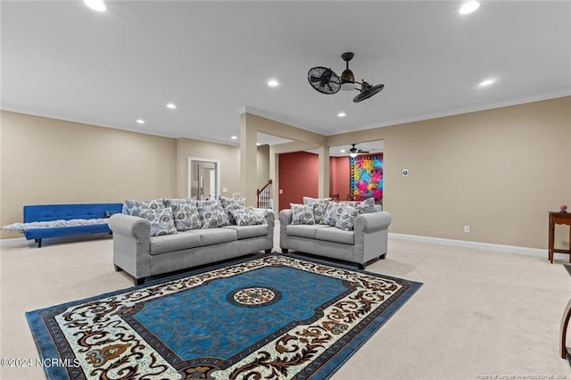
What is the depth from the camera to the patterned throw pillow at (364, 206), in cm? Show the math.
Edge pixels: (356, 205), (374, 205)
Physical span across the line of sight ≈ 27.6 cm
Apparent span = 374 - 356 = 18 px
Focal length ≈ 270 px
Depth = focal length · physical span / apparent span = 270 · 27.6 / 18 = 414.0 cm
